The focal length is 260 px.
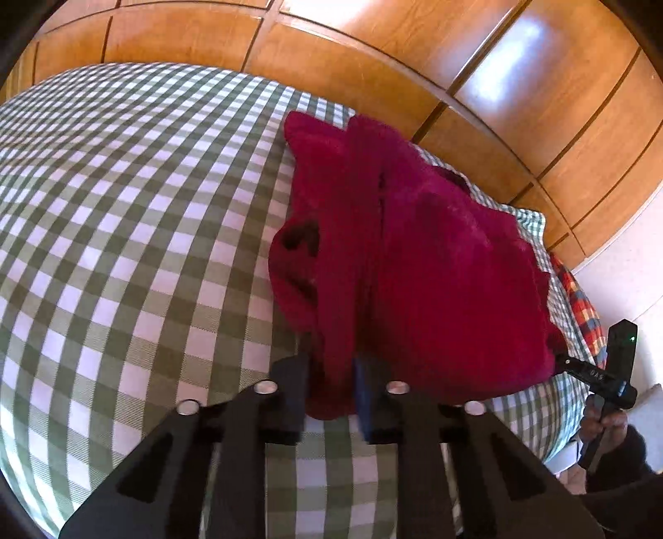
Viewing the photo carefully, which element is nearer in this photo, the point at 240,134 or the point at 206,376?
the point at 206,376

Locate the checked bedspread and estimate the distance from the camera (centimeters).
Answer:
(124,207), 11.4 centimeters

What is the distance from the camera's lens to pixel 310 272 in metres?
0.14

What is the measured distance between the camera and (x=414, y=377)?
142mm

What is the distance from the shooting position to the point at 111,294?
8.9 centimetres

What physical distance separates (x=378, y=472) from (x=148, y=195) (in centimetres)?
21.1

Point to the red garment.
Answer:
[414, 265]

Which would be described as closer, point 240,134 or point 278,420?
point 278,420

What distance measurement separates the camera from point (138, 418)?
0.230ft

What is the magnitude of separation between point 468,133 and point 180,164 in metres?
0.57

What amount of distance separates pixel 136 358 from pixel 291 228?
111 millimetres

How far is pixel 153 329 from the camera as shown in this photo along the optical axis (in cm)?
9.3

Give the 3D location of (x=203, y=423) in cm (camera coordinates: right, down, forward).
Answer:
(-3.7, 4.2, 6.0)

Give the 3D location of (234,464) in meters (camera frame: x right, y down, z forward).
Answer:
(-0.022, 0.043, 0.045)

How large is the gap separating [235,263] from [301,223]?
0.05 m

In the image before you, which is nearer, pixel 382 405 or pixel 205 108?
pixel 382 405

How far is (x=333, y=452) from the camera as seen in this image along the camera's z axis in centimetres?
10.4

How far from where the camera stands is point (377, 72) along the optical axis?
37.3 centimetres

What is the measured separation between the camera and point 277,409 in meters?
0.07
